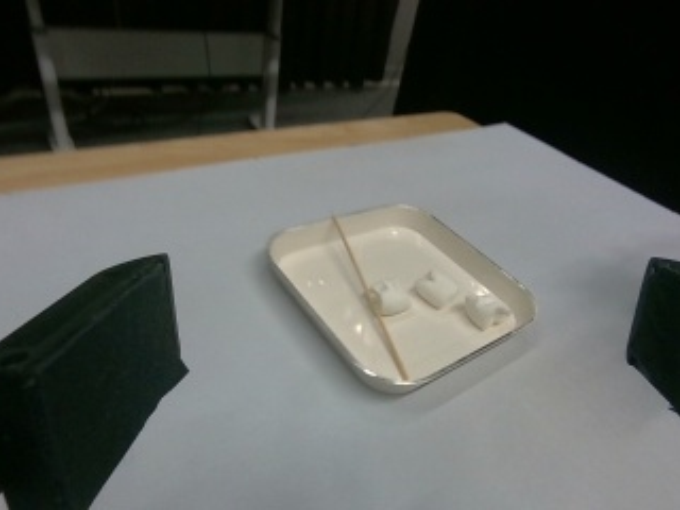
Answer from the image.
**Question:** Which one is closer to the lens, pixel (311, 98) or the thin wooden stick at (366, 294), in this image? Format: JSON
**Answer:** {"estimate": "thin wooden stick at (366, 294)"}

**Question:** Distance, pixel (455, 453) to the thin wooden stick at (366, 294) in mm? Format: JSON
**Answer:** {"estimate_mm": 122}

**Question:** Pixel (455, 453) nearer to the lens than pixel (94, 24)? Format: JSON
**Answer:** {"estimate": true}

